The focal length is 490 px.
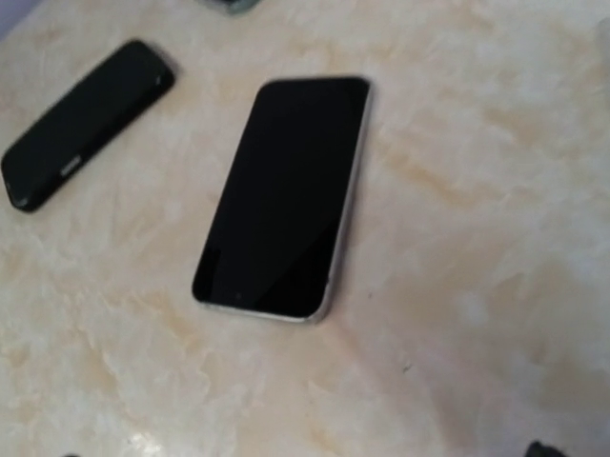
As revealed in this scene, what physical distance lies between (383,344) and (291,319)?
4.2cm

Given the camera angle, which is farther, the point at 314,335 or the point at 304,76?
the point at 304,76

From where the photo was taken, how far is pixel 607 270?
0.615 feet

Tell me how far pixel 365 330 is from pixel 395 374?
24 millimetres

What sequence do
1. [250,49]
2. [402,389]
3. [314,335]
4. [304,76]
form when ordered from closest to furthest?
[402,389] < [314,335] < [304,76] < [250,49]

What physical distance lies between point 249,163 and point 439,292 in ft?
0.404

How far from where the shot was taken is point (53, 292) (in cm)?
28.3

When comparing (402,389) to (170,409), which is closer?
(402,389)

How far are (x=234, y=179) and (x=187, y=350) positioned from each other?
0.094 meters

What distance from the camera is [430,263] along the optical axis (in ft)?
0.709

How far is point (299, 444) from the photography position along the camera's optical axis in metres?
0.199

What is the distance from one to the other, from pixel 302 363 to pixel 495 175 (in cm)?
12.7

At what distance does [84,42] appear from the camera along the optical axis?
409mm

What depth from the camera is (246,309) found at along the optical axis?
0.224m

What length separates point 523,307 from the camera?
0.193 meters

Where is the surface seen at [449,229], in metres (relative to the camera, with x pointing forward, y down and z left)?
(0.220, 0.001, -0.069)

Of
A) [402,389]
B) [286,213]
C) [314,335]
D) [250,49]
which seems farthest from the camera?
[250,49]

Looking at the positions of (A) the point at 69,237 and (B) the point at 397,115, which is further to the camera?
(A) the point at 69,237

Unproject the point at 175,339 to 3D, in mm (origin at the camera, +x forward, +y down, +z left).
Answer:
(241, 57, 64)

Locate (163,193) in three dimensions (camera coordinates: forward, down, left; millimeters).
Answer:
(288, -21, 83)

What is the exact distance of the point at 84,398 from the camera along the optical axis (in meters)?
0.243

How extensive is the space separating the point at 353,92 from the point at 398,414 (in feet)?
0.560

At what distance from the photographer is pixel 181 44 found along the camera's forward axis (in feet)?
1.158
